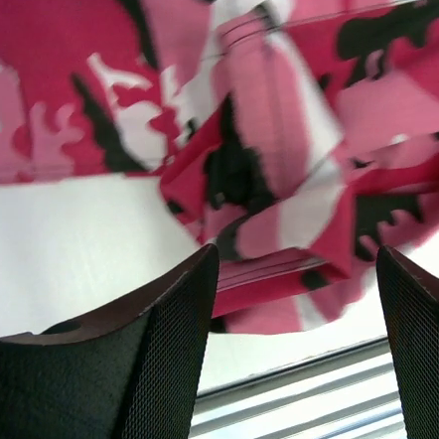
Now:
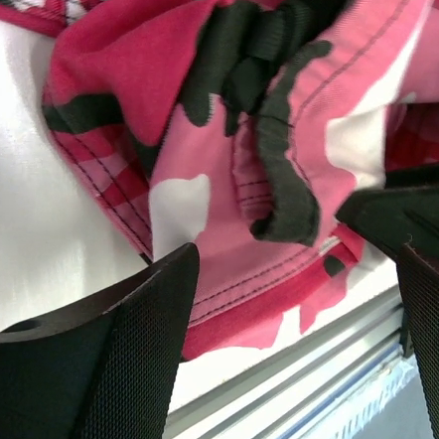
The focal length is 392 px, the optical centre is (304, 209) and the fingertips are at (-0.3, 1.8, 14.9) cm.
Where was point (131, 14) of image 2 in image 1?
[184, 162]
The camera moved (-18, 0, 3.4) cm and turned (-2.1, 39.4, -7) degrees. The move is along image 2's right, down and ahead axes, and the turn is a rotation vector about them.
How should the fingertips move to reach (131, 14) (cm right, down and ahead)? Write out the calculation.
Same point in image 1: (184, 162)
Lens distortion: small
With the camera's turn undone = (184, 162) rotated by (2.1, -39.4, 7) degrees = (-272, 57)
Disparity in x = -272 - 131 = -403 px
Pixels from centre = -272 - 304 = -576 px
Depth = (focal length * move right - pixels from centre * move ahead) / disparity = (392 * (-18) - (-576) * 3.4) / (-403) = (-7056 - (-1958.4)) / (-403) = -5097.6 / (-403) = 12.6 cm
Right of the camera = (x - centre x) * depth / focal length = (131 - 304) * 12.6 / 392 = -5.6 cm
Down from the camera = (y - centre y) * depth / focal length = (14 - 209) * 12.6 / 392 = -6.3 cm
Offset = (right, down, depth) - fingertips = (-5.6, -6.3, 12.6) - (-0.3, 1.8, 14.9) = (-5.3, -8.1, -2.3) cm
Between the fingers? no
